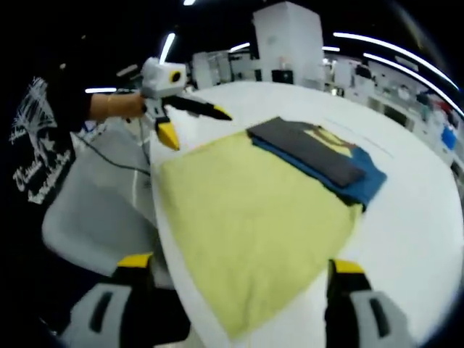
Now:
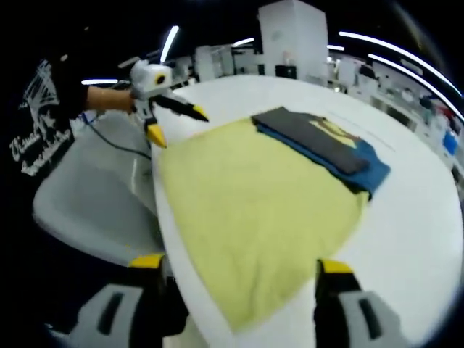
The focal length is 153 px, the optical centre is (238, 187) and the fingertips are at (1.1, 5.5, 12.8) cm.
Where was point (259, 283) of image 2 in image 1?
[254, 294]
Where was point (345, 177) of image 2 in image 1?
[339, 190]
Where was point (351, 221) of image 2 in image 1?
[344, 234]
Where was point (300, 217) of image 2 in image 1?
[293, 232]
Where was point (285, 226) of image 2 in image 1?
[279, 241]
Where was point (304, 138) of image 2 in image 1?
[299, 151]
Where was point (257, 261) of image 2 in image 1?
[251, 273]
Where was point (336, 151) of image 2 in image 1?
[330, 163]
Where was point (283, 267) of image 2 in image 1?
[277, 279]
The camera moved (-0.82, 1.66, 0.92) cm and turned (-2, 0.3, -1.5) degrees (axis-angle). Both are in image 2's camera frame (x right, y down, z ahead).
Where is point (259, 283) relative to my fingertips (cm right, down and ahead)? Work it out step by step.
Match in image 1: (254, 294)
Lens distortion: too large to triangulate
Depth by eye ≈ 12.5 cm
Right of the camera ≈ 2.1 cm
Down from the camera ≈ 9.2 cm
Offset = (right, down, depth) − fingertips = (2.1, 9.2, 12.5) − (1.1, 5.5, 12.8) = (1.0, 3.7, -0.3) cm
Would the fingertips close on that exact spot? no
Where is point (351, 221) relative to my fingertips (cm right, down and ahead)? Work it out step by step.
Match in image 1: (344, 234)
Lens distortion: too large to triangulate
Depth by eye ≈ 15.4 cm
Right of the camera ≈ 14.8 cm
Down from the camera ≈ 4.4 cm
Offset = (right, down, depth) − fingertips = (14.8, 4.4, 15.4) − (1.1, 5.5, 12.8) = (13.7, -1.1, 2.6) cm
Would the fingertips close on that exact spot? no
